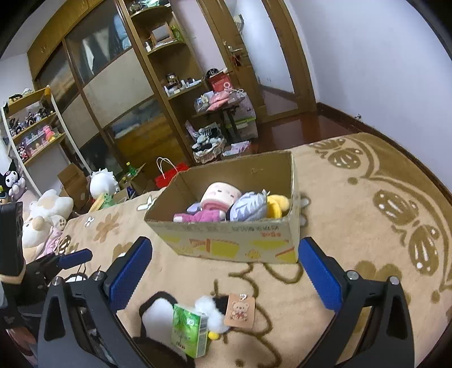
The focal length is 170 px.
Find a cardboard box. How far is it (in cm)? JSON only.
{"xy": [234, 241], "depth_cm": 22.9}
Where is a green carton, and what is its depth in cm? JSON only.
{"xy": [189, 329], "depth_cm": 17.0}
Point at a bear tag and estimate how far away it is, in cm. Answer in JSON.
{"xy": [239, 310], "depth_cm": 19.3}
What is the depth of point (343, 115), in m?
1.344
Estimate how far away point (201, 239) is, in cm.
25.4
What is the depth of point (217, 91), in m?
1.540
